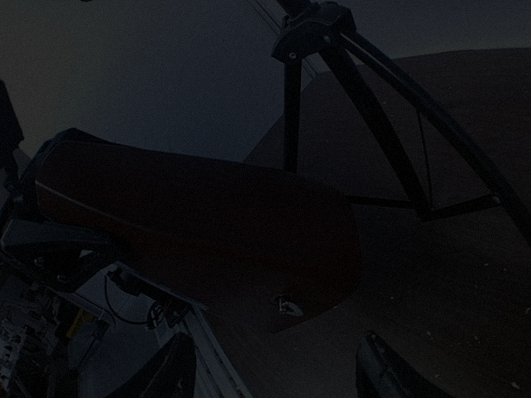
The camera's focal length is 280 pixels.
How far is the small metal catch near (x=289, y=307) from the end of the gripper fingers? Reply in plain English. Approximately 71 millimeters.
